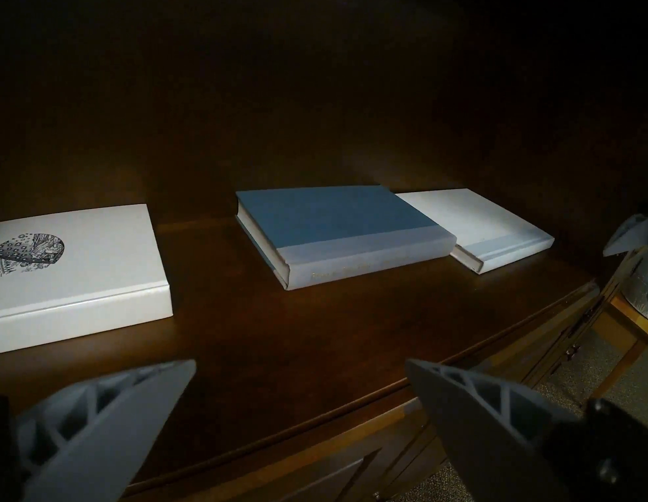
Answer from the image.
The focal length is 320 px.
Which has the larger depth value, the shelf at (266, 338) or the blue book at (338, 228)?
The blue book.
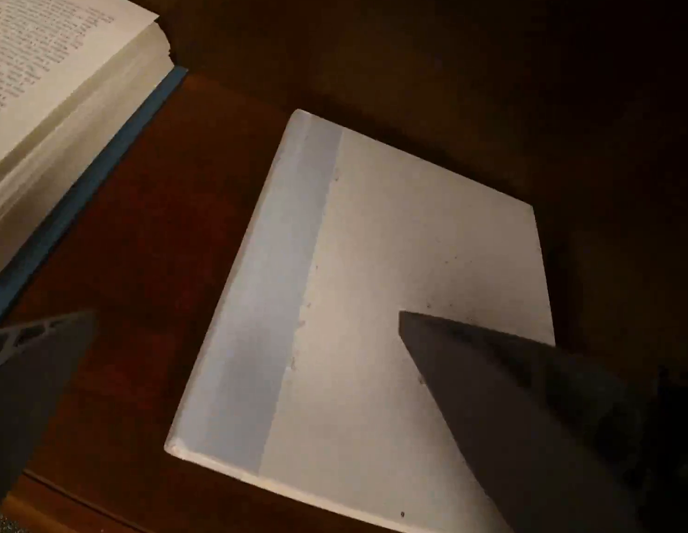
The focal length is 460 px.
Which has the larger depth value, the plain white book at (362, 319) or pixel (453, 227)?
Pixel (453, 227).
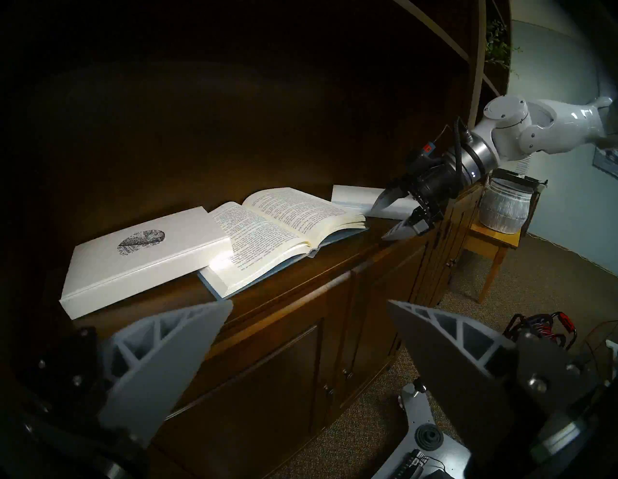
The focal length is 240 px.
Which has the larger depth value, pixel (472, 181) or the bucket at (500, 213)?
The bucket at (500, 213).
